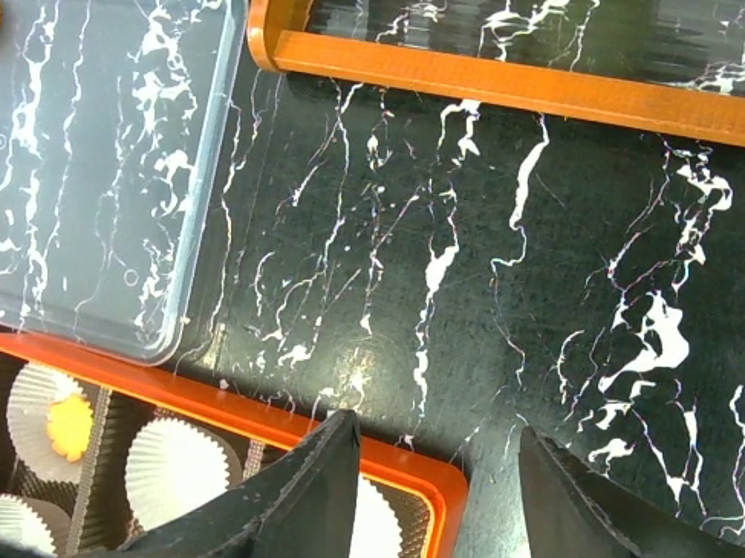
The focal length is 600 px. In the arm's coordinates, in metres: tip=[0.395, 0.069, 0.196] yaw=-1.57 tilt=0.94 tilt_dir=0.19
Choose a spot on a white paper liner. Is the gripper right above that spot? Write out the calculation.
White paper liner: at (32, 525)
Where the gripper would land: (522, 409)
Offset right in the image ≈ -0.303 m
Offset up in the image ≈ -0.071 m
Image right, in the arm's axes = (cos(yaw), sin(yaw)) = (cos(-1.57), sin(-1.57)) = (0.001, -1.000)
Image up, in the arm's axes = (-sin(yaw), cos(yaw)) = (1.000, 0.001)
Move = offset right × image right + offset up × image up = -0.303 × (0.001, -1.000) + (-0.071) × (1.000, 0.001) = (-0.071, 0.303) m
New position = tip + move = (0.395, 0.069) + (-0.071, 0.303) = (0.324, 0.372) m
Length of the move = √((-0.071)² + 0.303²) = 0.311 m
Lined up (within 0.02 m)? 0.311 ≥ 0.02, so no
